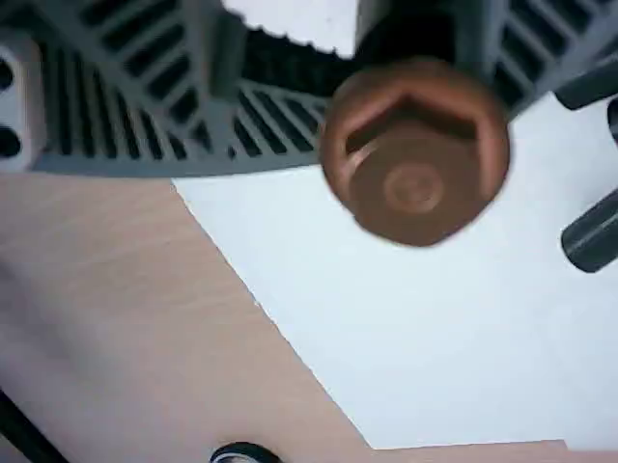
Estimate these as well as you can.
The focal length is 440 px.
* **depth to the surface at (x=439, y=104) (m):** 0.070
